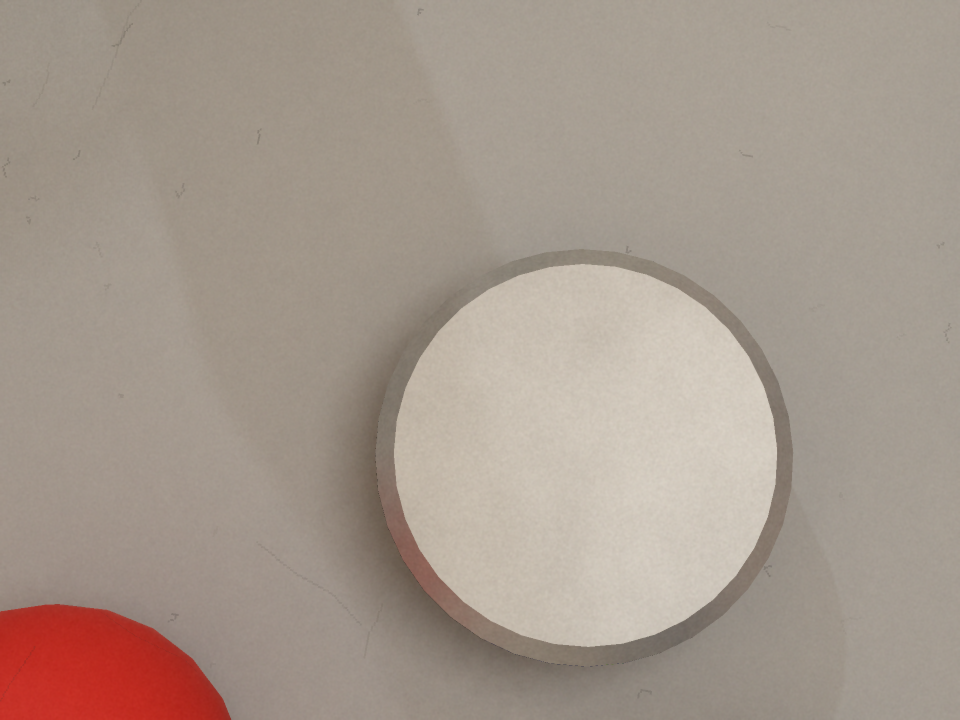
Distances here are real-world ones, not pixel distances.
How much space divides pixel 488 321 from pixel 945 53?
0.13 meters

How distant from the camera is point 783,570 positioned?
340mm

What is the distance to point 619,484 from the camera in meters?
0.31

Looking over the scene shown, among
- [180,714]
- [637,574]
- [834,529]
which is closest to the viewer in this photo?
[180,714]

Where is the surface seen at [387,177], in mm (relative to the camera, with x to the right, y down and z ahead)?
(-21, -42, 353)

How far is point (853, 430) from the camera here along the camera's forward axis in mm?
344

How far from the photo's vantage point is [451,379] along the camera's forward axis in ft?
1.02

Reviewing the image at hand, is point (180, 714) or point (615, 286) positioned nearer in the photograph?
point (180, 714)

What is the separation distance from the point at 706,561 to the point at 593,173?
0.10 m

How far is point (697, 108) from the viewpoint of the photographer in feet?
1.17

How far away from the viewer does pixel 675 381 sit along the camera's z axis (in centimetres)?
31.0

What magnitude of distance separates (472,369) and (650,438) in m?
0.04

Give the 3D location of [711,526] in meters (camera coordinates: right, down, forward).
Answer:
(0.046, 0.033, 0.306)

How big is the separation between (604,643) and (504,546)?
2.7cm

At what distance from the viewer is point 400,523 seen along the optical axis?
308 millimetres

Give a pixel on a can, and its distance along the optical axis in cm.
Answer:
(584, 457), 30.8 cm

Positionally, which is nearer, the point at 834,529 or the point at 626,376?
the point at 626,376

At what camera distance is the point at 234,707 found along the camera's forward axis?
336mm
